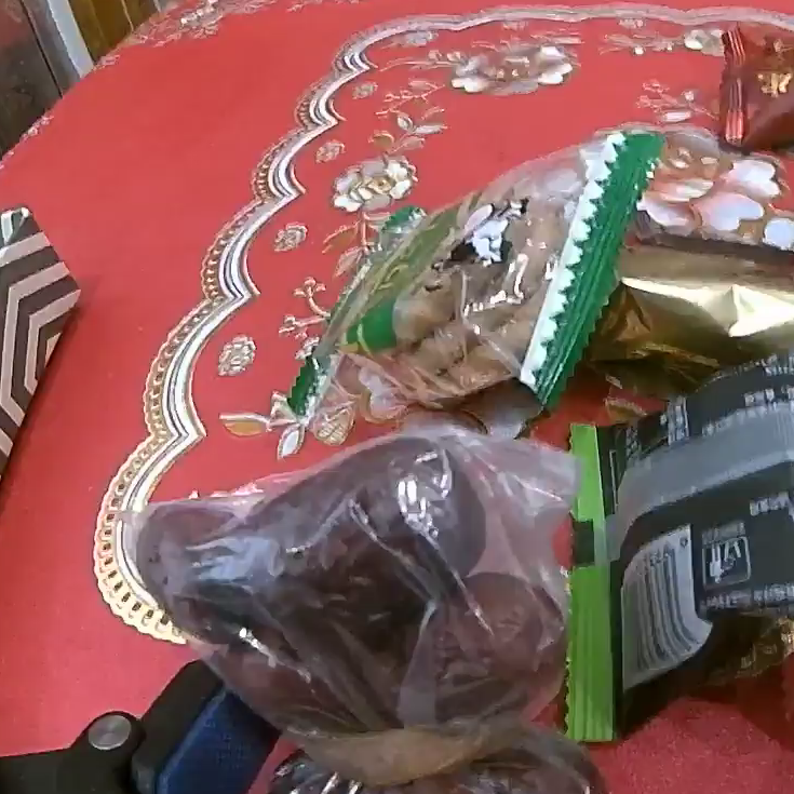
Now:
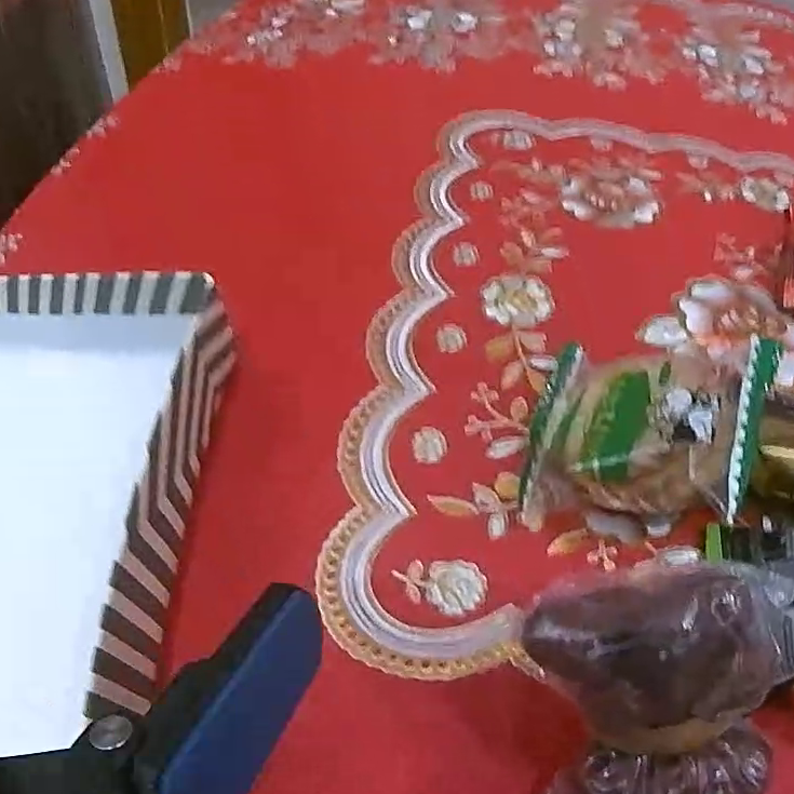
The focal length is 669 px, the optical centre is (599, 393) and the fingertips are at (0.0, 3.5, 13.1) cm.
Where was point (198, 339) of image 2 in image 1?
[6, 273]
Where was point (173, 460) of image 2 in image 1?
out of view
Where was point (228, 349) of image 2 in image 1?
[60, 290]
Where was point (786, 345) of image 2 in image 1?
[729, 183]
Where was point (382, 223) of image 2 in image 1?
[254, 142]
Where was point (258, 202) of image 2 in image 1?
[145, 155]
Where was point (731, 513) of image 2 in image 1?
[533, 366]
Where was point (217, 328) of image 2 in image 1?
[38, 264]
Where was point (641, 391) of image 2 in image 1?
[444, 227]
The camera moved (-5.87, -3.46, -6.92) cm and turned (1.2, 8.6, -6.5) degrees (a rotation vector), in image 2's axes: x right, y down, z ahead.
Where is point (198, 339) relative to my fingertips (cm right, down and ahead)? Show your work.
Match in image 1: (6, 273)
Lens distortion: too large to triangulate
Estimated depth ≈ 17.2 cm
Right of the camera ≈ -11.9 cm
Down from the camera ≈ -1.6 cm
From the fingertips = (right, down, depth) - fingertips = (-11.9, -1.6, 17.2) - (0.0, 3.5, 13.1) = (-11.9, -5.1, 4.1) cm
If I closed now, would that point be between the fingertips? no
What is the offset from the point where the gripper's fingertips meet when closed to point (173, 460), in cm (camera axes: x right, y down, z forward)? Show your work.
Match in image 1: out of view, so can't triangulate
Estimated depth ≈ 15.9 cm
Right of the camera ≈ -11.9 cm
Down from the camera ≈ 1.9 cm
From the fingertips = (right, down, depth) - fingertips = (-11.9, 1.9, 15.9) - (0.0, 3.5, 13.1) = (-11.9, -1.6, 2.8) cm
If I closed now, would that point be between the fingertips? no
